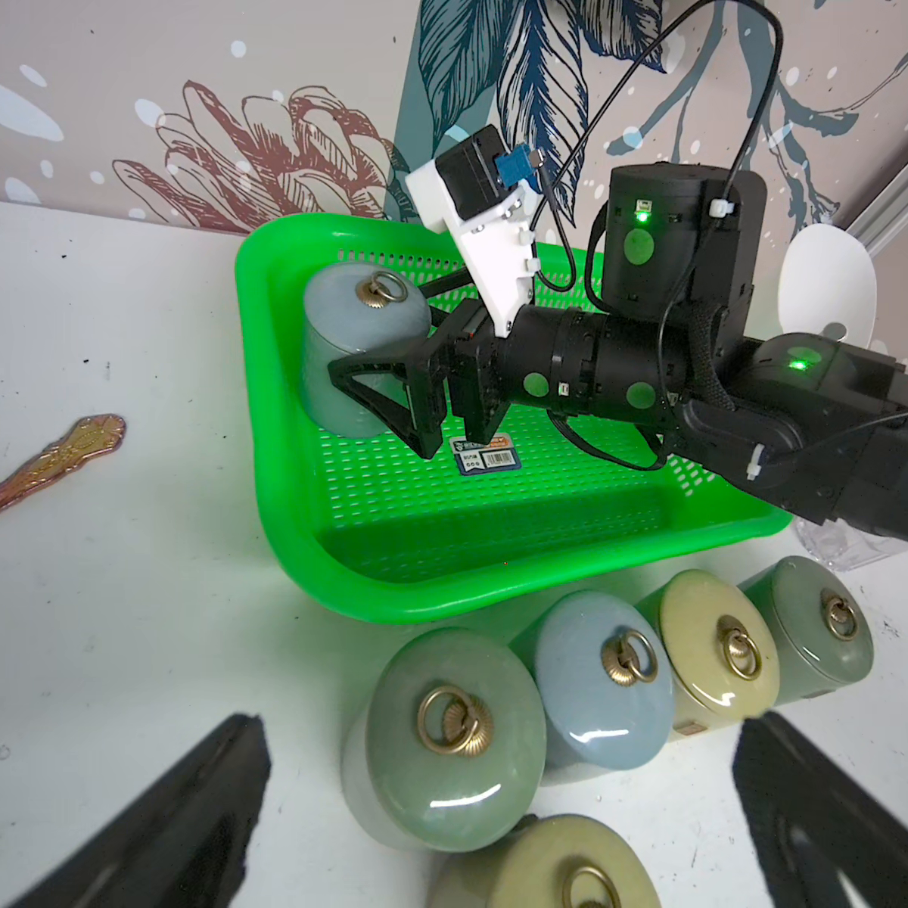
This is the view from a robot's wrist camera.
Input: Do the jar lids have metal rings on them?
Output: Yes, each visible lid has a brass-coloured ring on it.
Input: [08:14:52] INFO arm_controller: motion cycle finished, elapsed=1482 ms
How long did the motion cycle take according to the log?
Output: 1482 ms
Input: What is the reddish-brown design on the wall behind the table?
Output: A large line-drawn flower
Input: The bright green perforated plastic basket near 456,604 — left of the gripper or not? Yes or no?
Output: Yes
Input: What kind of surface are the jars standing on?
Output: A white tabletop
